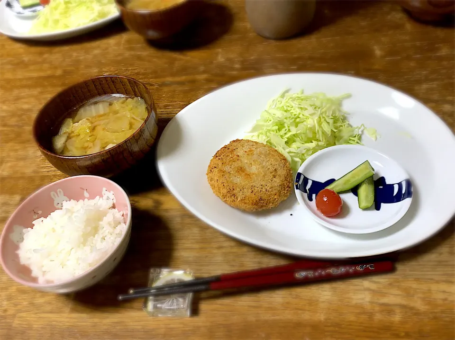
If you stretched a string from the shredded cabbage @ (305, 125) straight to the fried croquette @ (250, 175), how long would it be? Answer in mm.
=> 84
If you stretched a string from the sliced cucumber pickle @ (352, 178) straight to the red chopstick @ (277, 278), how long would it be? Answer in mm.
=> 112
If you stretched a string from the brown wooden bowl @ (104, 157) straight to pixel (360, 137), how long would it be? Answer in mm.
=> 237
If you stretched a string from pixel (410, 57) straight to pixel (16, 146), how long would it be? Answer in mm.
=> 432
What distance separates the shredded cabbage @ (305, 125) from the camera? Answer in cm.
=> 44.0
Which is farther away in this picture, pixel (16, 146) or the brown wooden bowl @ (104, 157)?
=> pixel (16, 146)
